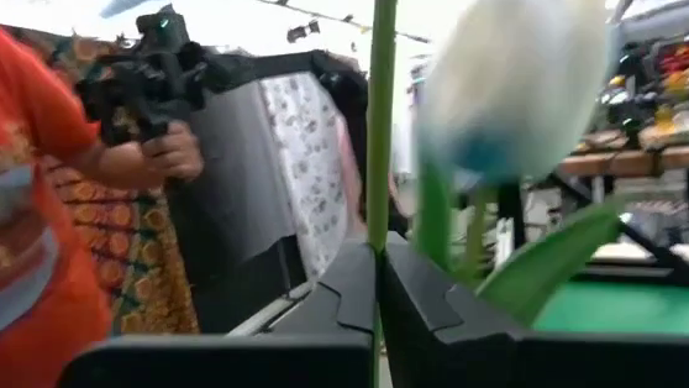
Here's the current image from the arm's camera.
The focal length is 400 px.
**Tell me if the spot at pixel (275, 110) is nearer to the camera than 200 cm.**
no

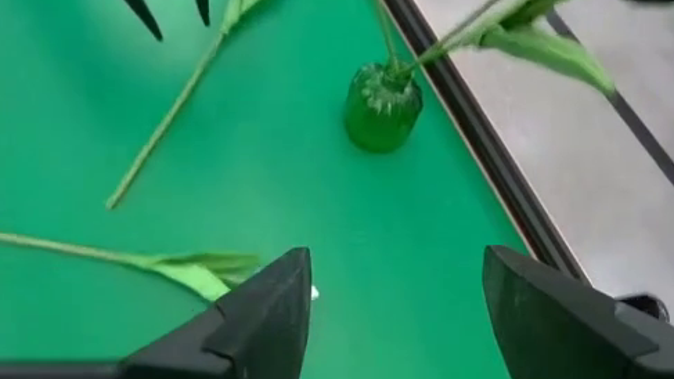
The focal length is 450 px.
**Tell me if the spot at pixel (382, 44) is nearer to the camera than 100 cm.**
yes

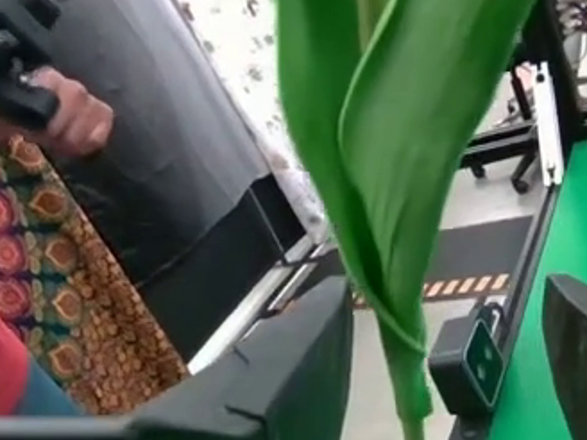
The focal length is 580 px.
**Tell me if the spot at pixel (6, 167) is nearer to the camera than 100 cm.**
no

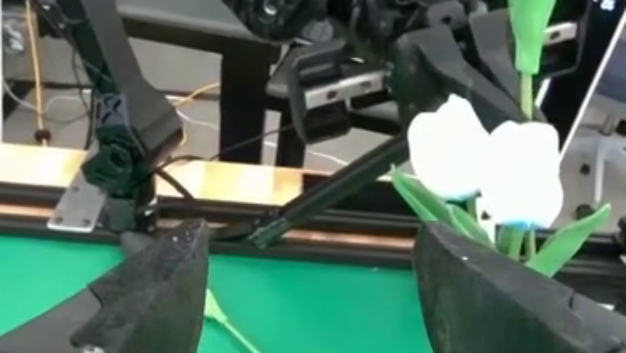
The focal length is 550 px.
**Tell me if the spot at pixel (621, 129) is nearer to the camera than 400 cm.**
yes

